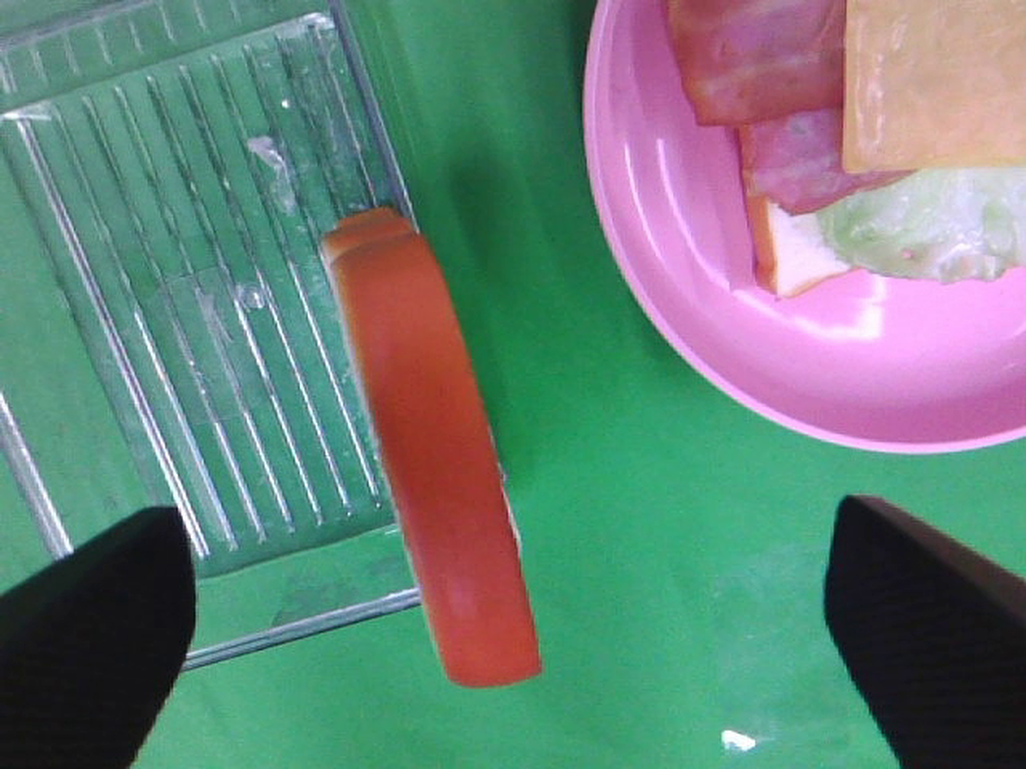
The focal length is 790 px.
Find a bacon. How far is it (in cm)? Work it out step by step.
Position in the image: (789, 152)
Edges: (809, 113), (831, 202)
Size in pixels = √((831 - 809)² + (202 - 113)²) = 92 px
Real size ≈ 2.7 cm
Distance from the camera = focal length · real size / size in pixels = 790 · 2.7 / 92 = 23.2 cm
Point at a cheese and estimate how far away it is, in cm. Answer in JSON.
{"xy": [935, 96], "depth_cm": 23.1}
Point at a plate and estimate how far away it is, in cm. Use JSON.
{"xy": [868, 361], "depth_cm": 26.4}
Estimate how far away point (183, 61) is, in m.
0.253
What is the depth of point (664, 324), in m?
0.239
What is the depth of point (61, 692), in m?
0.088
